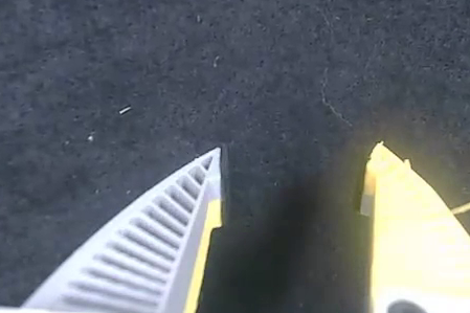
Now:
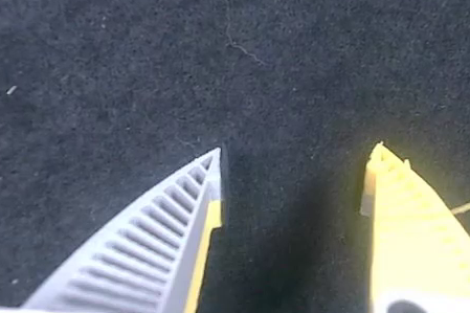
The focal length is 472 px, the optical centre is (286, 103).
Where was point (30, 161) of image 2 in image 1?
[127, 178]
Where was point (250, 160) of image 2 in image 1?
[317, 209]
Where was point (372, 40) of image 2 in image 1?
[441, 115]
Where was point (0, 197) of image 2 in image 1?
[93, 207]
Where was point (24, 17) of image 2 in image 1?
[150, 45]
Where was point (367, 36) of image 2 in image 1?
[438, 111]
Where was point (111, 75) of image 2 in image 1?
[213, 110]
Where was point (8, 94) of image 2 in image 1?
[121, 113]
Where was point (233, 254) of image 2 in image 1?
[285, 295]
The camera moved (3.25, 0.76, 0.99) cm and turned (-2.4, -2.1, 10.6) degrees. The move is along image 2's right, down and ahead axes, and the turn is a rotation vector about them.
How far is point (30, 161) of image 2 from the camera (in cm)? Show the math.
Match in image 1: (127, 178)
Lens distortion: small
With the camera's turn undone = (127, 178) rotated by (2.4, 2.1, -10.6) degrees = (161, 183)
Shift in x = 161 − 30 = 131 px
Pixels from centre = 161 − 286 = -125 px
Depth = (focal length × move right − pixels from centre × move ahead) / shift = (472 × 3.25 − (-125) × 0.99) / 131 = (1534 − (-123.75)) / 131 = 1657.75 / 131 = 12.7 cm
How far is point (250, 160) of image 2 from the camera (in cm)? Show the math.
Match in image 1: (317, 209)
Lens distortion: small
With the camera's turn undone = (317, 209) rotated by (2.4, 2.1, -10.6) degrees = (351, 180)
Shift in x = 351 − 250 = 101 px
Pixels from centre = 351 − 286 = 65 px
Depth = (focal length × move right − pixels from centre × move ahead) / shift = (472 × 3.25 − 65 × 0.99) / 101 = (1534 − 64.35) / 101 = 1469.65 / 101 = 14.6 cm
